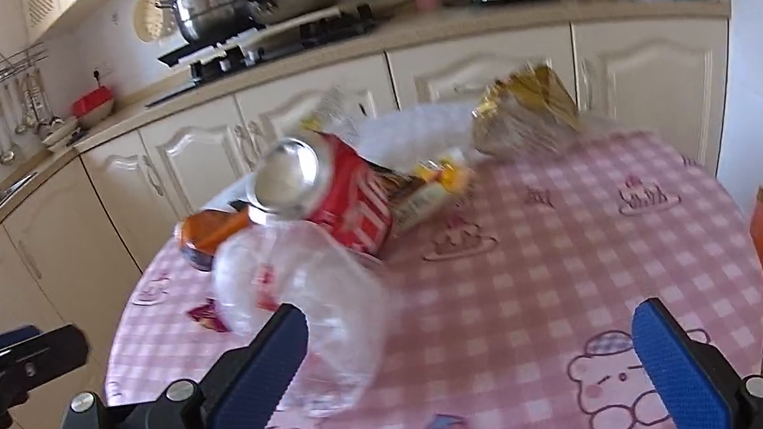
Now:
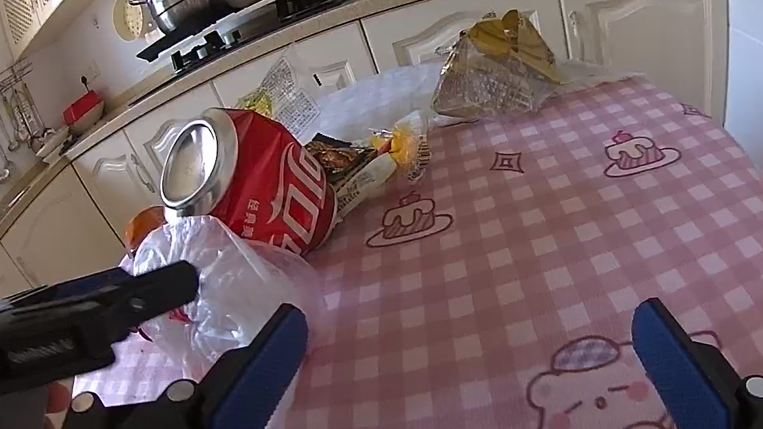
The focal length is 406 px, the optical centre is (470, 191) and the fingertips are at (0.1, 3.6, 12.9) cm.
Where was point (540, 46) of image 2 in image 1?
[566, 99]
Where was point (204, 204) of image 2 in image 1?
[300, 210]
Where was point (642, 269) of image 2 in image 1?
[650, 284]
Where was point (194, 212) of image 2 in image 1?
[290, 216]
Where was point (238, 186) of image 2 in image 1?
[328, 198]
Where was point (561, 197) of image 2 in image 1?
[585, 228]
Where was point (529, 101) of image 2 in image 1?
[555, 146]
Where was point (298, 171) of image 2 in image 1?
[368, 190]
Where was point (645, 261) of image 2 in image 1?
[652, 279]
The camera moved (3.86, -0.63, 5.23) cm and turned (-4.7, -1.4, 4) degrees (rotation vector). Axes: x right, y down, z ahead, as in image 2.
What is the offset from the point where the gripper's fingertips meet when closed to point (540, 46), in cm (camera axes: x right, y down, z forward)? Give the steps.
Same point in image 1: (566, 99)
Lens distortion: small
Without the rotation = (566, 99) rotated by (4.7, 1.4, -4) degrees = (571, 56)
Shift in x = 571 − 540 = 31 px
Pixels from centre = 571 − 470 = 101 px
Depth = (focal length × move right − pixels from centre × move ahead) / shift = (406 × 3.86 − 101 × 5.23) / 31 = (1567.16 − 528.23) / 31 = 1038.93 / 31 = 33.5 cm
Right of the camera ≈ 6.1 cm
Down from the camera ≈ -12.7 cm
Offset = (right, down, depth) − fingertips = (6.1, -12.7, 33.5) − (0.1, 3.6, 12.9) = (6.0, -16.3, 20.6) cm
Between the fingers? no
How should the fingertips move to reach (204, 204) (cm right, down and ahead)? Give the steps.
Same point in image 1: (300, 210)
Lens distortion: too large to triangulate
Estimated depth ≈ 16.6 cm
Right of the camera ≈ -12.9 cm
Down from the camera ≈ 0.6 cm
Offset = (right, down, depth) − fingertips = (-12.9, 0.6, 16.6) − (0.1, 3.6, 12.9) = (-13.0, -3.0, 3.7) cm
Between the fingers? no
